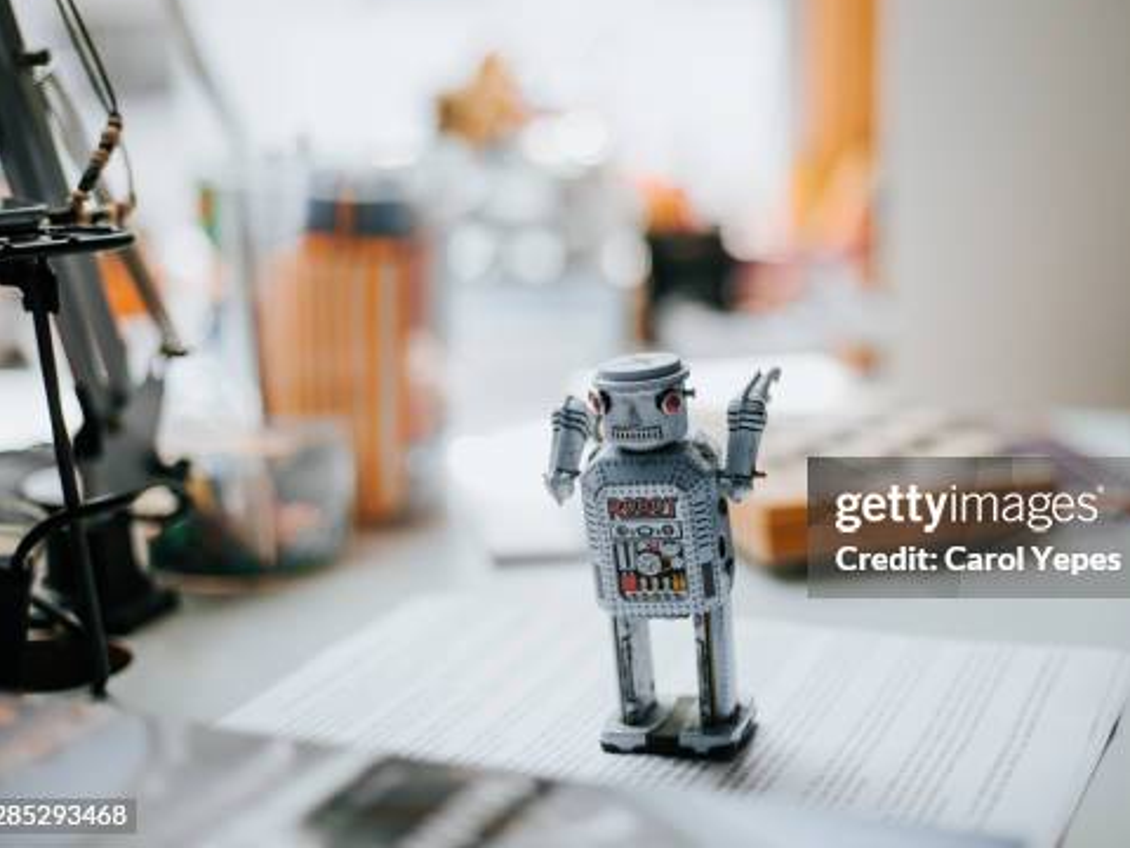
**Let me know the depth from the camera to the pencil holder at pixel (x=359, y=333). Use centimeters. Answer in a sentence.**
The distance between the lens and the pencil holder at pixel (x=359, y=333) is 86.0 centimetres.

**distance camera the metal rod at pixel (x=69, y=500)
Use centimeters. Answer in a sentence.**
The metal rod at pixel (x=69, y=500) appears at a camera distance of 68.8 centimetres.

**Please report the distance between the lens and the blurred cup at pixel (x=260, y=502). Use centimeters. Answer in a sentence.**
The range from the camera to the blurred cup at pixel (x=260, y=502) is 81.4 centimetres.

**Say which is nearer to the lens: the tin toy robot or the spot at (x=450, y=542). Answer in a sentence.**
Out of the tin toy robot and the spot at (x=450, y=542), closest to the camera is the tin toy robot.

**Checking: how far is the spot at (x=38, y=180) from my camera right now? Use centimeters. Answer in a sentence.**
The picture puts the spot at (x=38, y=180) at a depth of 72.7 centimetres.

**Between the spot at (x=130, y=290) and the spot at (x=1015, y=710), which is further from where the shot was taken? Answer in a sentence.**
In this photo, of the spot at (x=1015, y=710) and the spot at (x=130, y=290), the more distant one is the spot at (x=130, y=290).

